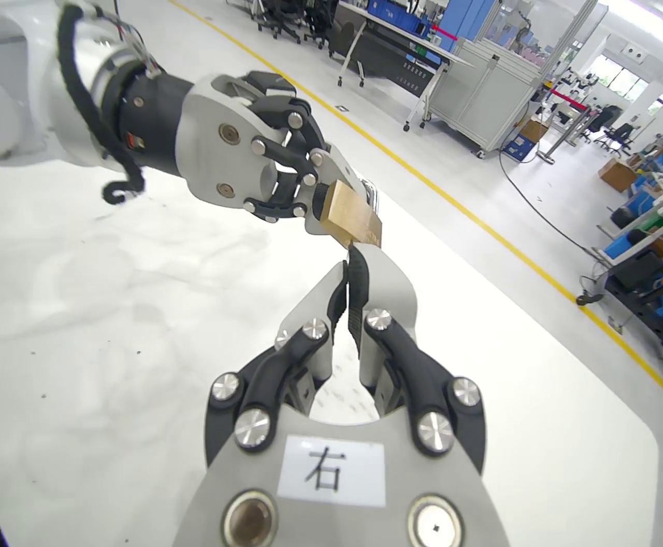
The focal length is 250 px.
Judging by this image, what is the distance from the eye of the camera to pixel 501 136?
2777mm

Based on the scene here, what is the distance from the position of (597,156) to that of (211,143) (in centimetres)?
725.6

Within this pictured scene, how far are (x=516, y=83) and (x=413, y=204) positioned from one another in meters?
1.883

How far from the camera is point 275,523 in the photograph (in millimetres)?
43

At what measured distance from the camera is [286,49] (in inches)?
133.73

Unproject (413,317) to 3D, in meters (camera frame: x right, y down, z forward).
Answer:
(0.029, 0.022, 0.098)

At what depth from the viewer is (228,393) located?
67 millimetres

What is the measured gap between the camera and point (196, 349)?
9.43 inches

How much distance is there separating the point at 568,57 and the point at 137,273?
3.751 m

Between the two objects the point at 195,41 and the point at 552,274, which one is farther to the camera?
the point at 195,41

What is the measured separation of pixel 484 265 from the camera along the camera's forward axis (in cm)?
168.3

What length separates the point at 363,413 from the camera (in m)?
0.246

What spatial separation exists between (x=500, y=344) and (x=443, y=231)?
158.2cm

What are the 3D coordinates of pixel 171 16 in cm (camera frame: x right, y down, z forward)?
(-236.3, -339.3, 304.6)

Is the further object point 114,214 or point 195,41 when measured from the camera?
point 195,41

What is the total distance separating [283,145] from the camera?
14.2cm

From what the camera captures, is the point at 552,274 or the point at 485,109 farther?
the point at 485,109
